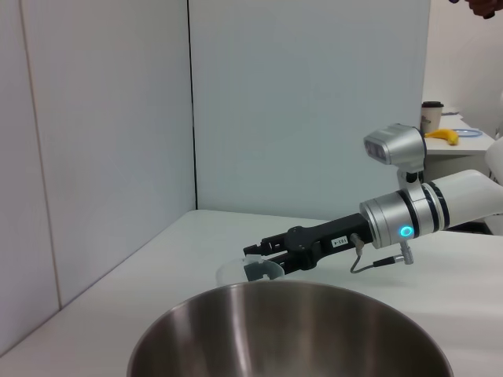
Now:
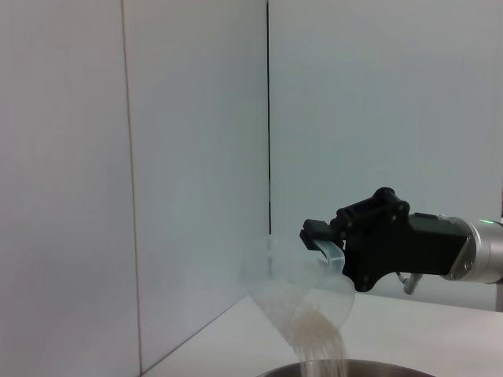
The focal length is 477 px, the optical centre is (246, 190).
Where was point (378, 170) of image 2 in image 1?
[303, 93]
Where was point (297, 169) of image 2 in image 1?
[221, 92]
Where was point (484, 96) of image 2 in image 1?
[408, 15]
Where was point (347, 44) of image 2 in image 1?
out of view
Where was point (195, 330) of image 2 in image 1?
[118, 261]
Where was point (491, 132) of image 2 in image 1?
[413, 52]
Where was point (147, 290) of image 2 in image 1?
[60, 222]
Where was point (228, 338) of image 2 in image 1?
[153, 266]
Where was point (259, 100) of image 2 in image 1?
[178, 14]
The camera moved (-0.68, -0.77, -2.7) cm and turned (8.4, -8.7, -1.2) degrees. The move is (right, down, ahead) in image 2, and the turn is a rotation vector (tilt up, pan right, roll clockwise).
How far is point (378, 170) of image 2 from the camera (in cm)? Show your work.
Same point in image 1: (303, 93)
Lens distortion: small
Corrected for the turn = (303, 93) rotated by (-8.4, 8.7, 1.2) degrees = (378, 164)
Disparity in y = 164 − 170 = -6 px, too small to triangulate
Estimated depth ≈ 82.8 cm
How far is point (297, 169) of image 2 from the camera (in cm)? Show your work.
Same point in image 1: (221, 92)
Lens distortion: small
Corrected for the turn = (221, 92) rotated by (-8.4, 8.7, 1.2) degrees = (295, 163)
Disparity in y = 163 − 169 = -6 px, too small to triangulate
Estimated depth ≈ 89.3 cm
